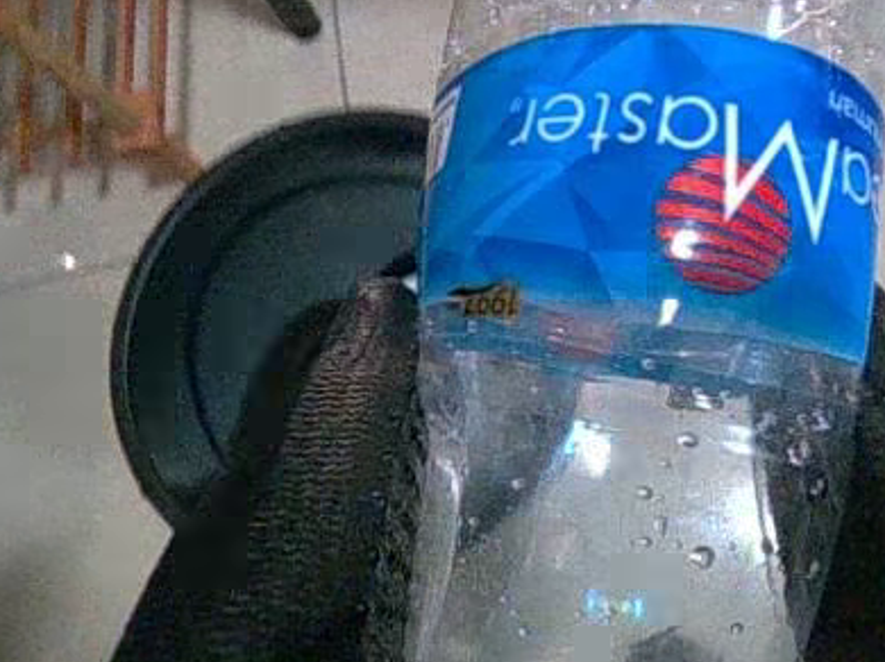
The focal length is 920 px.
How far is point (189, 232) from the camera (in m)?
0.509
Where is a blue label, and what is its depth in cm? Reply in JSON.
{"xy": [677, 177], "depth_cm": 6.9}
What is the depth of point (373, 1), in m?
0.745
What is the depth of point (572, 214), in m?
0.070
